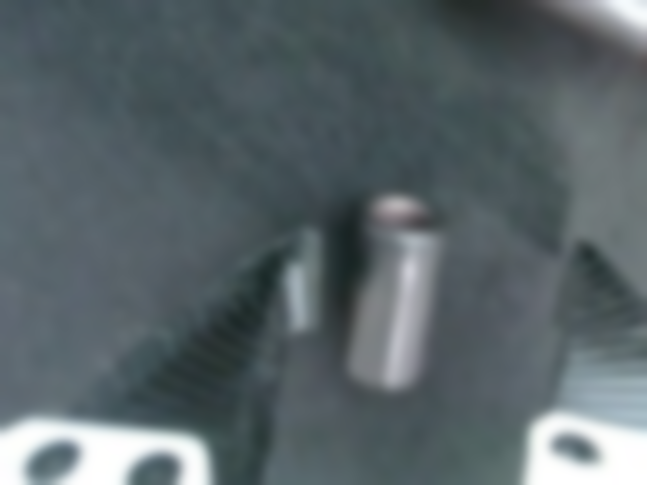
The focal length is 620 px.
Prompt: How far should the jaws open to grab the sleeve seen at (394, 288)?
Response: 0.016 metres.

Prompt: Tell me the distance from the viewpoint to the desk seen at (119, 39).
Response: 0.114 metres.

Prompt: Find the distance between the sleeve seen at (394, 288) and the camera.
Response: 0.121 metres.

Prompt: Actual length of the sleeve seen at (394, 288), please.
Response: 0.041 metres.

